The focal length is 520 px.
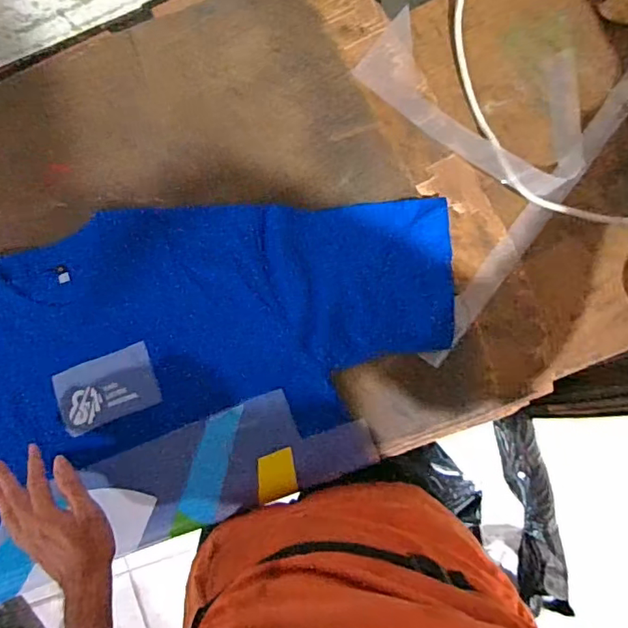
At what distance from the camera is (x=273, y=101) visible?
24.70 inches

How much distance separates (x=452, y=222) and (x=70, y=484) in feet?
1.636

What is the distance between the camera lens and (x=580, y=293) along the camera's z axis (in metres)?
0.615

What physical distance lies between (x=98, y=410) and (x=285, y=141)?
391mm

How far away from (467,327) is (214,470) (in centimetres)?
32.6

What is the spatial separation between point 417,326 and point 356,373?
0.086 m

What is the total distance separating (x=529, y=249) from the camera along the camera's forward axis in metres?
0.616

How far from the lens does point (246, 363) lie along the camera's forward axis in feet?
1.987

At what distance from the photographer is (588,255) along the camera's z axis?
615 mm

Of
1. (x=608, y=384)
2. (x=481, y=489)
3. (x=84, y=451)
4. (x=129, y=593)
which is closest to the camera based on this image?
(x=84, y=451)

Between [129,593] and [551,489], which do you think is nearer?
[551,489]

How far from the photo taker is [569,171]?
61.1 centimetres

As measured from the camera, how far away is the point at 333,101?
2.057 feet

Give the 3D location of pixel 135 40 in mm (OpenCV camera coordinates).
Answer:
(-231, -352, 642)

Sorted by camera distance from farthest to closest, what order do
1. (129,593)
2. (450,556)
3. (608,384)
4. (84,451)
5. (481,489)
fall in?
(129,593), (481,489), (608,384), (84,451), (450,556)

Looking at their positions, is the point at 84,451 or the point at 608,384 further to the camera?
the point at 608,384

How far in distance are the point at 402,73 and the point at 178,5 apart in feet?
0.983

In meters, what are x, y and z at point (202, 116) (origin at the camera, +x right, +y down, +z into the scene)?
(-0.139, -0.241, 0.623)

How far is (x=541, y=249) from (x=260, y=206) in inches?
12.34

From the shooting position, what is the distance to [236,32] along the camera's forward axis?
637 millimetres

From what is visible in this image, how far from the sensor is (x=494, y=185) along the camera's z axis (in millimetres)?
622

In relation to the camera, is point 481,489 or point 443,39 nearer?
point 443,39

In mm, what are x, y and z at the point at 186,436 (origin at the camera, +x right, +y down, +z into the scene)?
(-152, 144, 598)
